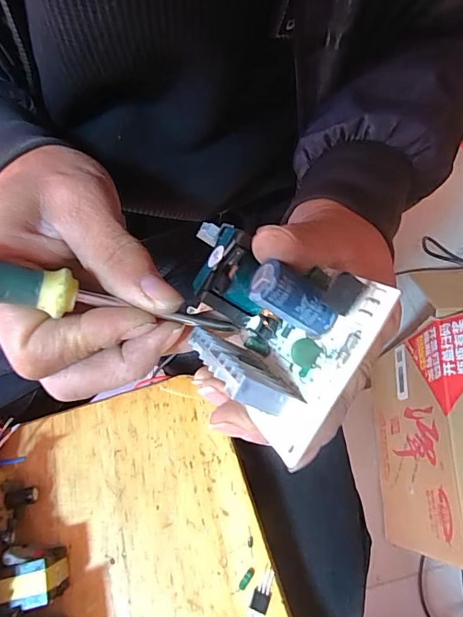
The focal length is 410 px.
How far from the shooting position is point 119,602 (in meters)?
0.249

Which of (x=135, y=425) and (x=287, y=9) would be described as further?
(x=135, y=425)

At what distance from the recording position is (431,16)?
246 millimetres

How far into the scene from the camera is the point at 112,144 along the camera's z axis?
0.270m

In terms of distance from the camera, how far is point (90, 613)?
0.805ft

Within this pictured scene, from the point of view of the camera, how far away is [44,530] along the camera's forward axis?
25.9cm

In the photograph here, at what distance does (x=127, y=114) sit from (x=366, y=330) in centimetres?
21.0

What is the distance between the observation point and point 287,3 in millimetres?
211

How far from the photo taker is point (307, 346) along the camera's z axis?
15.5 centimetres

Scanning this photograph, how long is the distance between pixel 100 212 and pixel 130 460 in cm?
17.6

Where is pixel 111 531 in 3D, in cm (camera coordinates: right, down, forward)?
(-7.5, 13.8, 26.1)

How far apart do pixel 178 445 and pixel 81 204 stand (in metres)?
0.177

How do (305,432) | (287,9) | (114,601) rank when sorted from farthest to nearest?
(114,601), (287,9), (305,432)

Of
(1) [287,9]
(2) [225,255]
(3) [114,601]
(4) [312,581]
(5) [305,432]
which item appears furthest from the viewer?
(4) [312,581]

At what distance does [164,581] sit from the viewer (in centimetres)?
25.4

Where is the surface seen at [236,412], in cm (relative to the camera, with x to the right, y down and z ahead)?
(0.2, 4.3, 17.7)

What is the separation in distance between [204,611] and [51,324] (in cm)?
20.2

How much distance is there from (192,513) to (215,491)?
0.066 ft

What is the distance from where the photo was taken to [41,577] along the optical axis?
22.2 centimetres

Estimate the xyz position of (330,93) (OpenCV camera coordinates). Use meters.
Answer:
(0.064, -0.141, 0.267)

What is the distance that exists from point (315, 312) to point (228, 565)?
0.613 feet

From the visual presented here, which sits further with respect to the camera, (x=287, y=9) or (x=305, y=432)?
(x=287, y=9)

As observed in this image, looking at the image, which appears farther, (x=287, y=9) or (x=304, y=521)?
(x=304, y=521)
